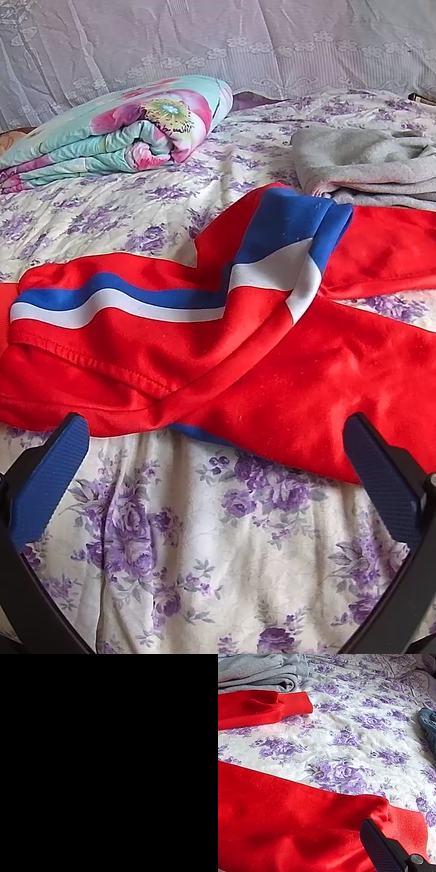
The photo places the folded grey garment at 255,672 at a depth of 33.2 cm.
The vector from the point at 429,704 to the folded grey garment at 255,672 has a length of 51.6 cm.
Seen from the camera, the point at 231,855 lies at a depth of 10.2 cm.
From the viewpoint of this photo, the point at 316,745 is 25.5 cm away.
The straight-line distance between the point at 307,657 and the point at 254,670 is 35.3 cm.
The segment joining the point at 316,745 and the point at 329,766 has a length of 4.5 cm.
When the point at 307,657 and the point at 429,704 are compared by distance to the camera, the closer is the point at 429,704.
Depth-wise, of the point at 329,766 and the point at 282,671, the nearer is the point at 329,766.
